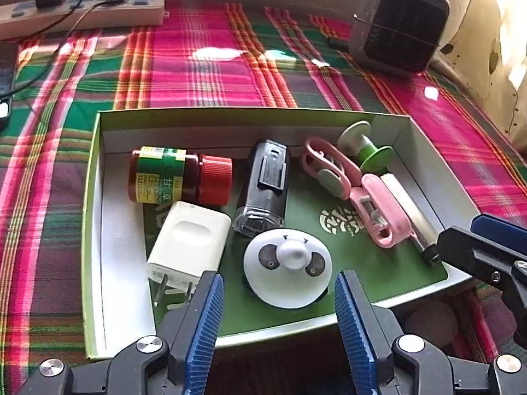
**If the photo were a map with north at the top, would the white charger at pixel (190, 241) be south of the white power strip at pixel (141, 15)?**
yes

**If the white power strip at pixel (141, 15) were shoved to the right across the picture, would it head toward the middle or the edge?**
the middle

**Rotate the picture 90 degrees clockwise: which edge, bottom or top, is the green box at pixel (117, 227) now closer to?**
top

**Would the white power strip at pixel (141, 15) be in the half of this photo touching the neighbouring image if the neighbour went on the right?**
no

